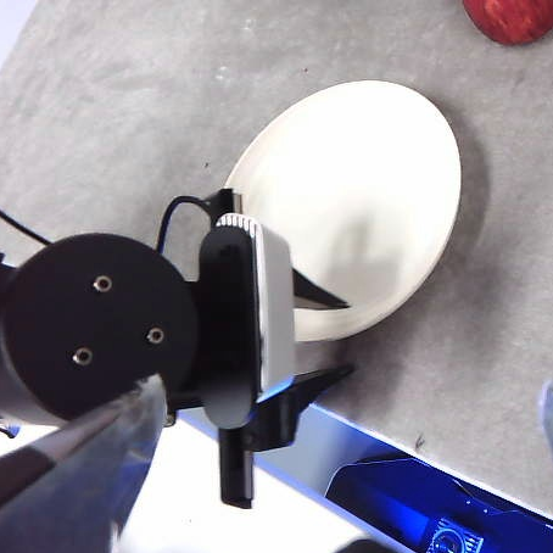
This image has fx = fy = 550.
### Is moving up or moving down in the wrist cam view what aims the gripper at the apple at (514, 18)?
Up.

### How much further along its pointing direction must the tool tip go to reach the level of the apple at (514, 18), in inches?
Approximately 10.4in.

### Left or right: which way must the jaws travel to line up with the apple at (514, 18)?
Right.

